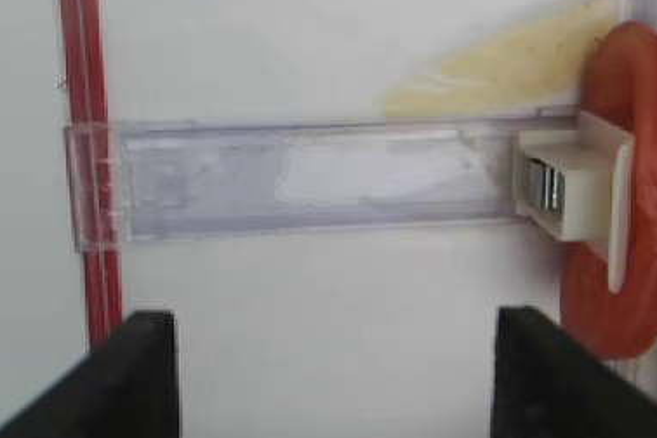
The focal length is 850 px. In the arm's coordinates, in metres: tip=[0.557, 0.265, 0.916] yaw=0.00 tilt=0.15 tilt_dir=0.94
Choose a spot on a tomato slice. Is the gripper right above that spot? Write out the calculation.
Tomato slice: pixel (630, 87)
Where the gripper would land: (289, 148)
Gap right in the image ≈ 0.089 m
Gap up in the image ≈ 0.022 m
Image right, in the arm's axes = (cos(yaw), sin(yaw)) = (cos(0.00), sin(0.00)) = (1.000, 0.000)
Image up, in the arm's axes = (-sin(yaw), cos(yaw)) = (0.000, 1.000)
Move = gap right × image right + gap up × image up = 0.089 × (1.000, 0.000) + 0.022 × (0.000, 1.000) = (0.089, 0.022) m
Target = tip + move = (0.557, 0.265) + (0.089, 0.022) = (0.646, 0.287) m
Distance to move = √(0.089² + 0.022²) = 0.092 m
Lined up (within 0.02 m)? 0.092 ≥ 0.02, so no
